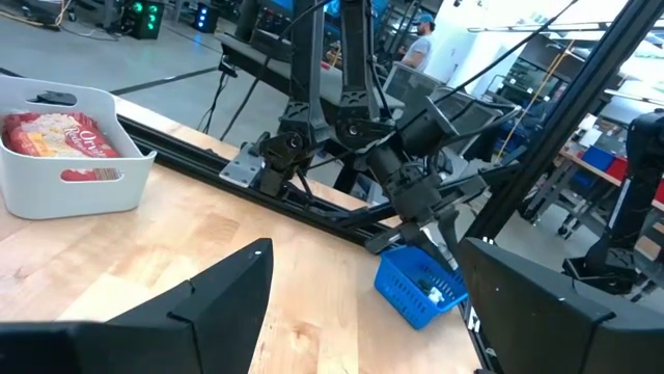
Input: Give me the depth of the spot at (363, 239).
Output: approximately 0.574 metres
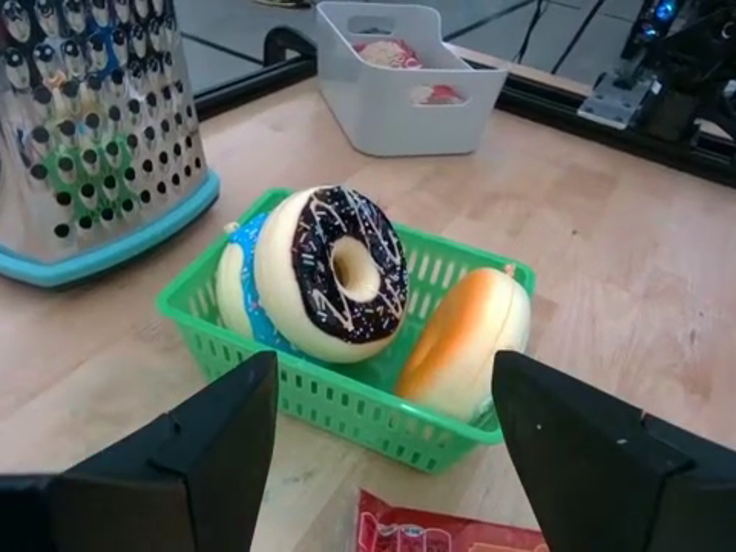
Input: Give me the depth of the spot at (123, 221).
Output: approximately 0.275 metres
